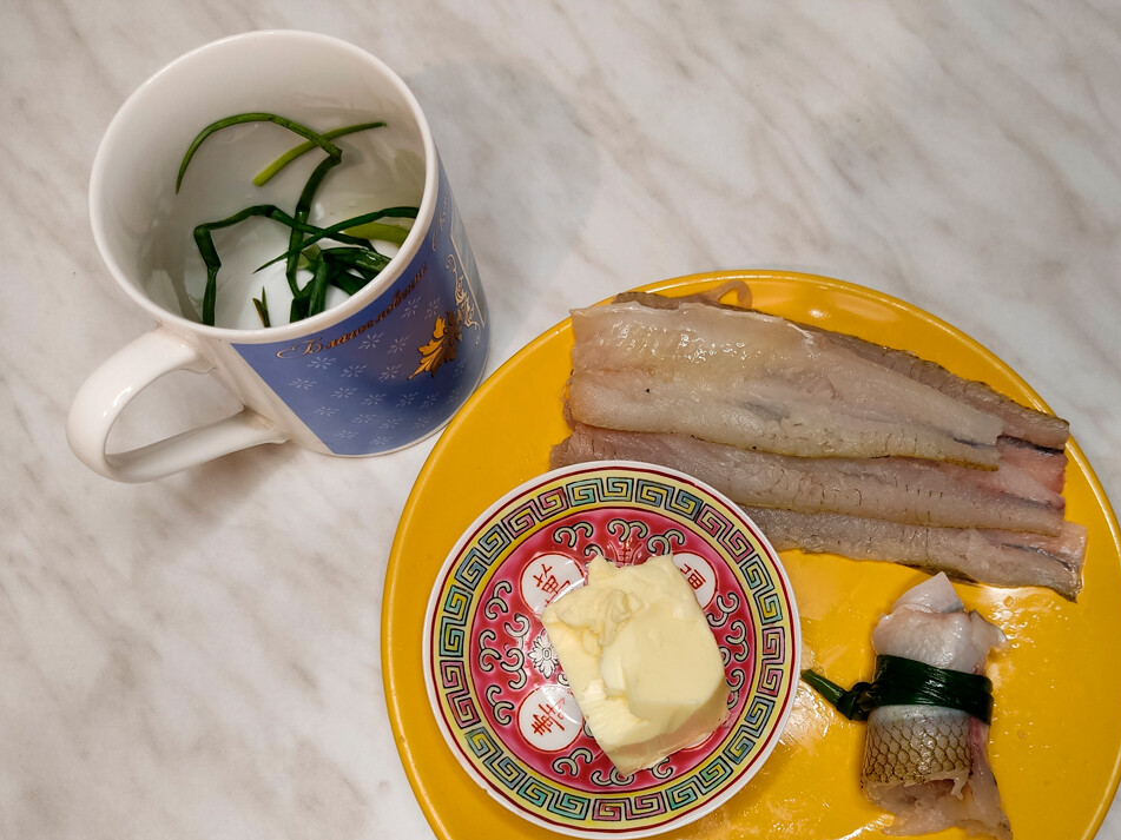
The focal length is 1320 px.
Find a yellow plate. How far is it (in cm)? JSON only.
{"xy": [805, 808], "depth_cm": 37.0}
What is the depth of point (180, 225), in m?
0.357
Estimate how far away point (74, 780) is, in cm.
40.5
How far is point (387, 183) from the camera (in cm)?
36.9
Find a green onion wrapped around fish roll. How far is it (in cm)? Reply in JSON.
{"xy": [927, 715], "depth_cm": 35.9}
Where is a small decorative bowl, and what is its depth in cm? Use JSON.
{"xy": [528, 679], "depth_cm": 36.7}
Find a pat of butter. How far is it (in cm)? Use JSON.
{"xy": [639, 660], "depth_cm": 33.6}
